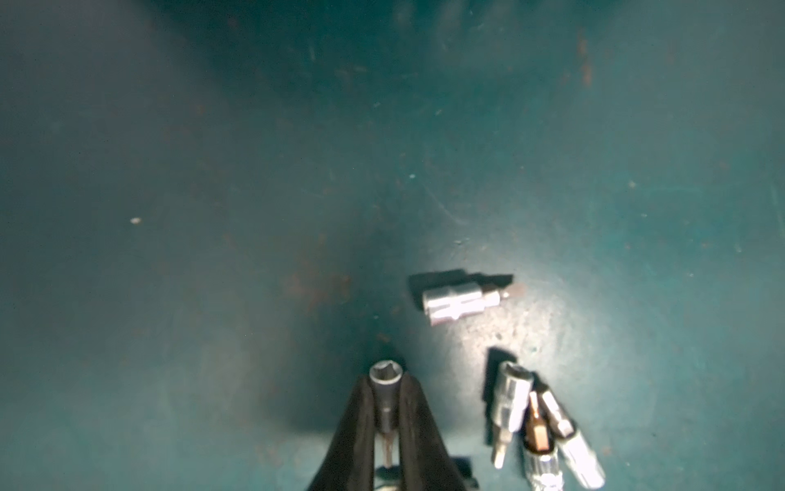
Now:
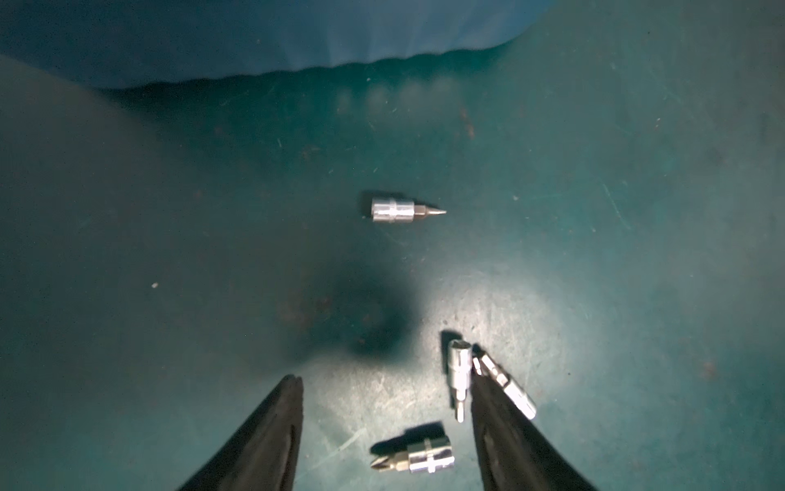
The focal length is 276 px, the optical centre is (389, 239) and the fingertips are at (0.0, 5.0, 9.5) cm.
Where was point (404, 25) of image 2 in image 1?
out of view
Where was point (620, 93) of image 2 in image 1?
out of view
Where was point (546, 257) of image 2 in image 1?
[658, 275]
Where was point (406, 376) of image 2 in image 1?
[435, 394]
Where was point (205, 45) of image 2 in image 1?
out of view
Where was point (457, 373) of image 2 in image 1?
[505, 407]
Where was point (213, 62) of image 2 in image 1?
out of view
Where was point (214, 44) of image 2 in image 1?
out of view
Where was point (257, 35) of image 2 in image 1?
out of view
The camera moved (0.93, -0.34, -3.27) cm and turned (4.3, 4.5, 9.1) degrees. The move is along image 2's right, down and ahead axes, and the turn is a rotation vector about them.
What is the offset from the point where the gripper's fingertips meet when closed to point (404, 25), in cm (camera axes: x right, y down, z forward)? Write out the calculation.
Match in image 1: out of view, so can't triangulate
Depth by eye ~ 9.0 cm
Right of the camera ~ 0.5 cm
Down from the camera ~ -6.5 cm
Offset = (right, down, depth) - fingertips = (0.5, -6.5, 9.0) - (0.0, 5.0, 9.5) = (0.5, -11.5, -0.5) cm
Would closing now pinch that exact spot? no
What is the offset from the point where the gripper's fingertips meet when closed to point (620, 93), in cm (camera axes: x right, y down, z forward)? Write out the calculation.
Match in image 1: out of view, so can't triangulate
Depth by eye ~ 13.1 cm
Right of the camera ~ 11.0 cm
Down from the camera ~ -6.5 cm
Offset = (right, down, depth) - fingertips = (11.0, -6.5, 13.1) - (0.0, 5.0, 9.5) = (11.0, -11.5, 3.6) cm
Would closing now pinch that exact spot? no
